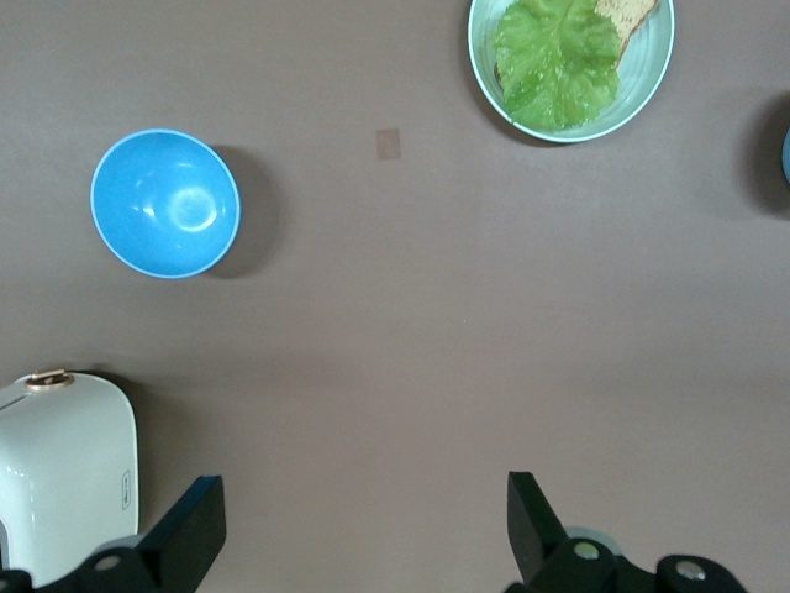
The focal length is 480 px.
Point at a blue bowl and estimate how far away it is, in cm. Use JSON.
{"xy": [166, 204], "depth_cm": 47.9}
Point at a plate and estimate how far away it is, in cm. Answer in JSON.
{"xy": [648, 52], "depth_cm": 46.5}
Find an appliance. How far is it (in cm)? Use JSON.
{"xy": [67, 423], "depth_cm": 42.5}
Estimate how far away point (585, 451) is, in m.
0.550
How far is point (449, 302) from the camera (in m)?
0.515
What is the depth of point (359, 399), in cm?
53.2
